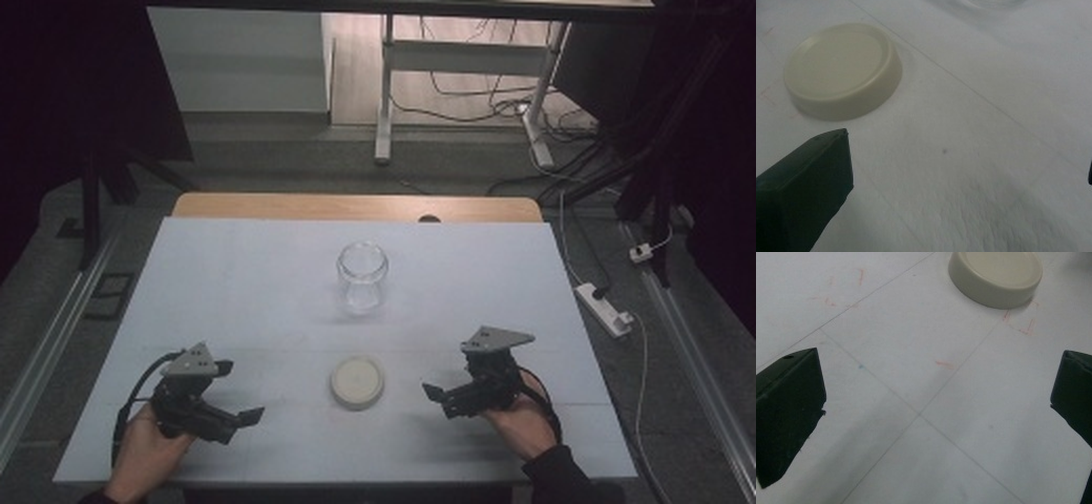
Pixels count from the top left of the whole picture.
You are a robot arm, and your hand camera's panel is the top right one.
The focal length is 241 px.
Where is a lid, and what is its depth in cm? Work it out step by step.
Location: (842, 69)
Endpoints: (790, 95), (896, 49)
Span in pixels = sqrt((896 - 790)^2 + (95 - 49)^2) = 116 px
Physical span: about 7.8 cm
Distance from the camera = focal length * physical span / span in pixels = 241 * 7.8 / 116 = 16.2 cm
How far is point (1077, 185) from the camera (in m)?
0.133
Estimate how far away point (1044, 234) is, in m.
0.121
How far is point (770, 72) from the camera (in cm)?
19.9
